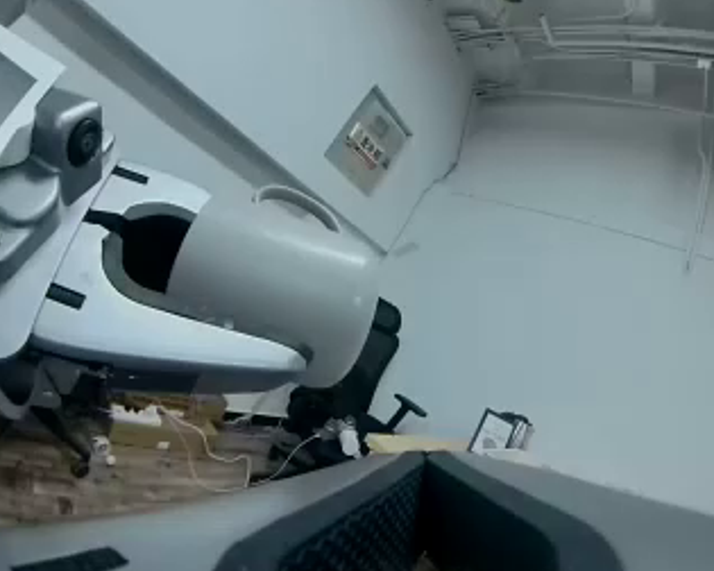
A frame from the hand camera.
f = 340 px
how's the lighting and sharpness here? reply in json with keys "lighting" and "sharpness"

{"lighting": "dim and cool, with a bluish-grey tint", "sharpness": "a bit soft, with little fine detail"}

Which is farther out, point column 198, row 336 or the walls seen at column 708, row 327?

The walls seen at column 708, row 327, it's more distant.

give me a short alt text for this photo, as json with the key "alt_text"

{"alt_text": "a robot gripper holding a pale mug in a room with white walls, an office chair and a wood-look floor"}

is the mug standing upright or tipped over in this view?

it looks tipped on its side in this view, with its handle toward the top of the picture.

